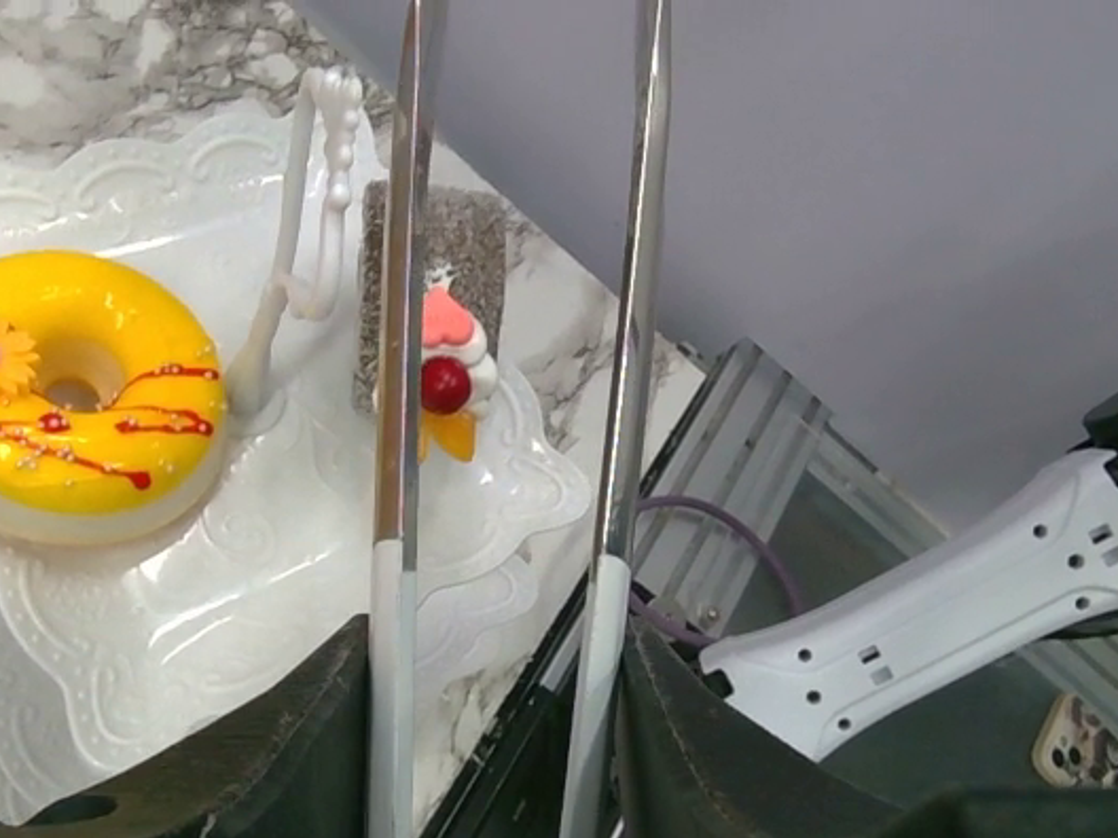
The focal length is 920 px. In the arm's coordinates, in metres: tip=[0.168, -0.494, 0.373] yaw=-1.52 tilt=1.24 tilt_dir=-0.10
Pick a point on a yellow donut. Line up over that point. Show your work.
Yellow donut: pixel (58, 390)
Going straight down, the gripper lands at: (225, 773)
Error right in the image ≈ -0.076 m
Error up in the image ≈ 0.062 m
Image right, in the arm's axes = (cos(yaw), sin(yaw)) = (cos(-1.52), sin(-1.52)) = (0.051, -0.999)
Image up, in the arm's axes = (-sin(yaw), cos(yaw)) = (0.999, 0.051)
Move = error right · image right + error up · image up = -0.076 · (0.051, -0.999) + 0.062 · (0.999, 0.051) = (0.058, 0.079) m
Goal = tip + move = (0.168, -0.494) + (0.058, 0.079) = (0.226, -0.415) m
Length of the move = √(0.058² + 0.079²) = 0.098 m
Lined up already (within 0.02 m)? 0.098 ≥ 0.02, so no
